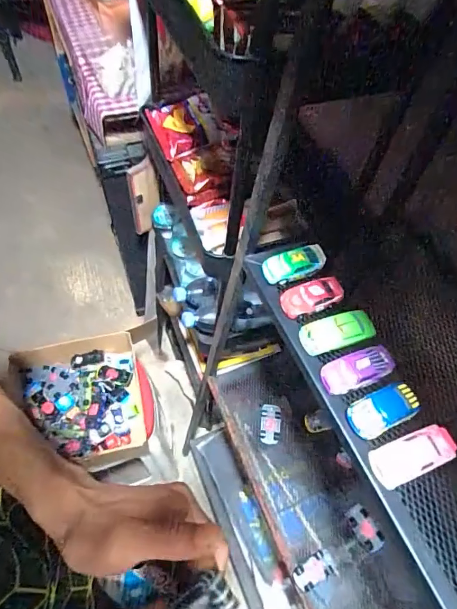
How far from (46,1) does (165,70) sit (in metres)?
0.958

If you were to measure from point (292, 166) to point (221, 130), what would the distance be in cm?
22.2

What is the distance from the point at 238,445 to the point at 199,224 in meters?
0.417

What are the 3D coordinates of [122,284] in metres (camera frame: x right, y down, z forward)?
(-0.444, -0.086, 1.778)

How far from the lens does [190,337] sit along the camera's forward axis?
48.31 inches

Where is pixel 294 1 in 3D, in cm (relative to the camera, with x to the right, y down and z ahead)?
(5.9, -26.9, 37.6)

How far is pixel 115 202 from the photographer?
1.784 m

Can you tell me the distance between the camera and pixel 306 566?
68.1 cm

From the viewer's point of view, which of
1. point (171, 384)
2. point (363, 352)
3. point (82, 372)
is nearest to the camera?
point (363, 352)

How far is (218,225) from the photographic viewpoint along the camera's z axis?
0.670m

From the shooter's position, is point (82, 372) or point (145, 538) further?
point (82, 372)

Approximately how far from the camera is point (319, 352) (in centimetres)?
46.6

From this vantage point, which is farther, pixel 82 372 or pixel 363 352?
pixel 82 372

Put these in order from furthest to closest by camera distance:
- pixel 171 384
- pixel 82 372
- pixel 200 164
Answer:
pixel 171 384 → pixel 82 372 → pixel 200 164

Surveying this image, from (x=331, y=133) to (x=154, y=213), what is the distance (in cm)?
58.4

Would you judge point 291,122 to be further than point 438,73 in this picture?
Yes

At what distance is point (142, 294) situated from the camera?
5.776 ft

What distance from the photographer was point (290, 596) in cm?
101.5

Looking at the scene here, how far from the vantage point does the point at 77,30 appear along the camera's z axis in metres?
1.113

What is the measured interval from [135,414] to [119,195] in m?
1.068

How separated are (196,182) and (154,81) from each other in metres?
0.230

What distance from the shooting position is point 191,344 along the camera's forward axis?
1227 mm

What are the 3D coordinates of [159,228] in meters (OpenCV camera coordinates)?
(-0.172, -0.190, 1.056)
